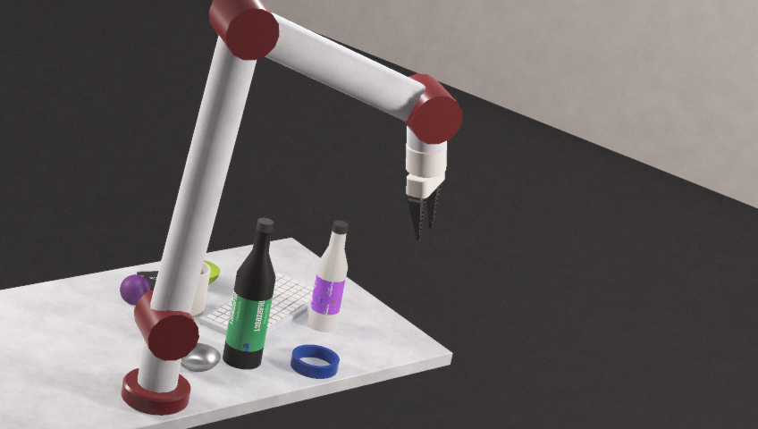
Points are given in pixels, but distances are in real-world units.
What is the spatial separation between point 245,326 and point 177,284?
0.291 metres

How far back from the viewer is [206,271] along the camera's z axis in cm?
427.6

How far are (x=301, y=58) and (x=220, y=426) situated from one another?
1.673 m

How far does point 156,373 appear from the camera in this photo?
3878 mm

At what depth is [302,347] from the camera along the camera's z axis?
4.176 meters

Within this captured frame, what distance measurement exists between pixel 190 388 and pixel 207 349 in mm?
179

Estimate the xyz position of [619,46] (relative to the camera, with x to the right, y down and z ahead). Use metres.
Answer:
(0.812, -0.565, 7.161)

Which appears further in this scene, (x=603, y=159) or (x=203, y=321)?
(x=603, y=159)

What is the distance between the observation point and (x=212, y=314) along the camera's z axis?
4.253 meters

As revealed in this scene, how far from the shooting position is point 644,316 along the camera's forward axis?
20.097 ft

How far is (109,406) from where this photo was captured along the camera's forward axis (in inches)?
153.08

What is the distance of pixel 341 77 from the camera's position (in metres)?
3.730

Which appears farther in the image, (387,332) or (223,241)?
(223,241)

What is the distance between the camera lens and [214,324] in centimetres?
422.3

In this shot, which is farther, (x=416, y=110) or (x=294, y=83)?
(x=294, y=83)

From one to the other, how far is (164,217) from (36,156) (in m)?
0.501

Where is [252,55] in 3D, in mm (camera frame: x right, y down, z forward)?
(-216, -271, 3635)
